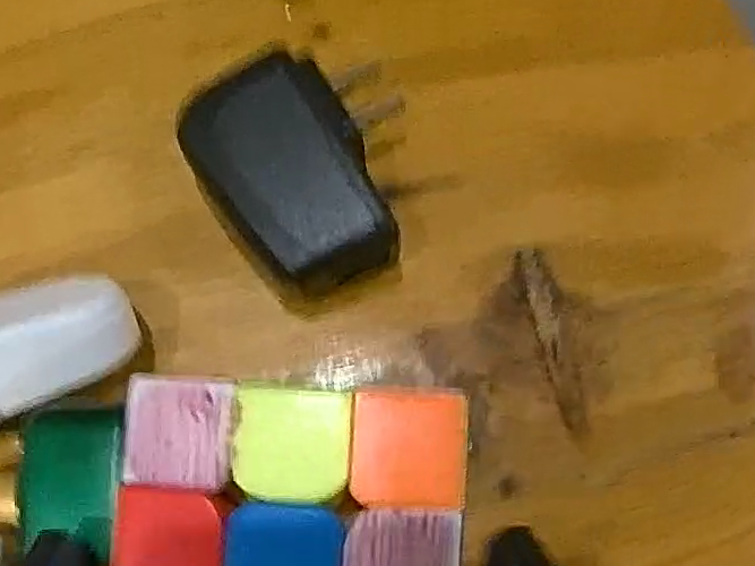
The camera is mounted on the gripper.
Would the multicoloured puzzle cube at column 290, row 555 need a longer hook than the black plug adapter to pull it in to the camera?
No
If y grows downward from the top of the photo, does the multicoloured puzzle cube at column 290, row 555 have a bigger y than the black plug adapter?
Yes
